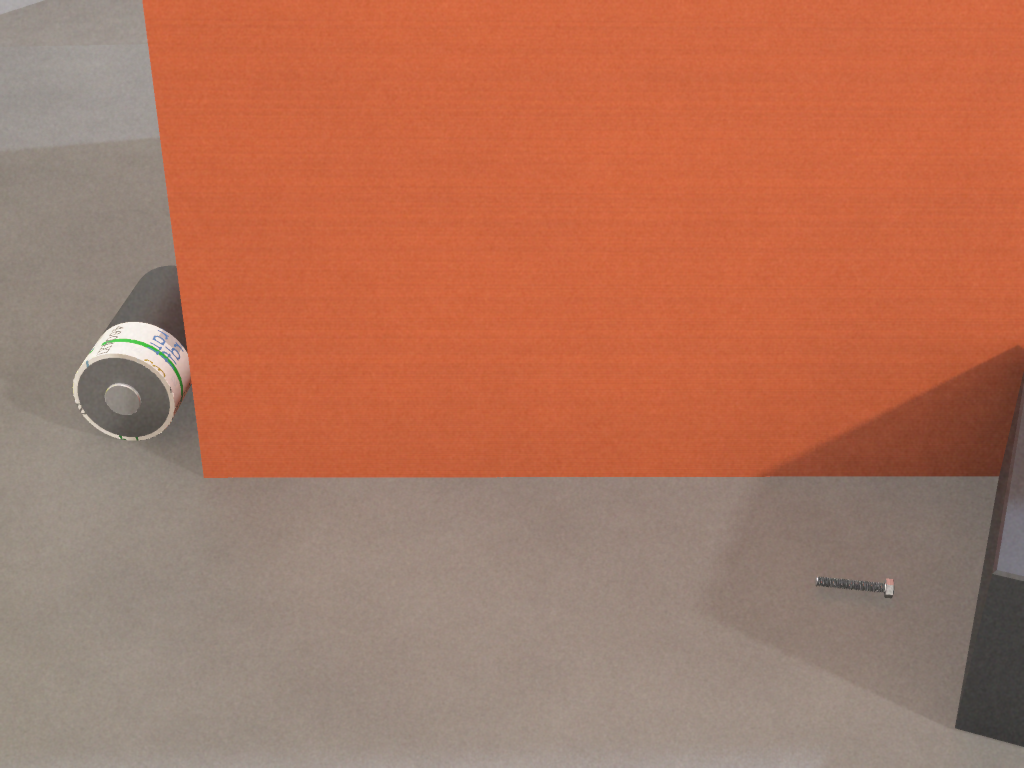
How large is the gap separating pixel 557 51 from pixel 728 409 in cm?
12.4

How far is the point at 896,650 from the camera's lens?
0.372 m

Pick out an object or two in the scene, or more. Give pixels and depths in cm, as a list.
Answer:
- bolt (858,585): 39.0 cm

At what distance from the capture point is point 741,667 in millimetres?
366

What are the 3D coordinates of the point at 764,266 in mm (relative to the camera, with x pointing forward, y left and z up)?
(400, -72, 34)

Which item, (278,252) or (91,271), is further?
(91,271)

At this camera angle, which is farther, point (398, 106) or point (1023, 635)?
point (398, 106)

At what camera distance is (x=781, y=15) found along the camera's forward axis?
36.2 cm

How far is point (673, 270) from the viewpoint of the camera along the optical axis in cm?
40.1

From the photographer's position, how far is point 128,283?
546 mm

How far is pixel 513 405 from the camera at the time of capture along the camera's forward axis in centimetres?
42.4

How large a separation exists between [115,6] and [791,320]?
374.6 centimetres

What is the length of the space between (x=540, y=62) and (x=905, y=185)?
0.108 m

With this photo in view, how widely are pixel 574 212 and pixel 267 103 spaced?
0.291ft

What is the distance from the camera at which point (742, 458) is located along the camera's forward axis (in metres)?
0.435

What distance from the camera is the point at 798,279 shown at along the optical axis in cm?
40.3

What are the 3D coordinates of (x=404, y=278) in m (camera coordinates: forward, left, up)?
(0.400, 0.031, 0.030)

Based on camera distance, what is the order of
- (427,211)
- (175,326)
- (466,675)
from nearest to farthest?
1. (466,675)
2. (427,211)
3. (175,326)
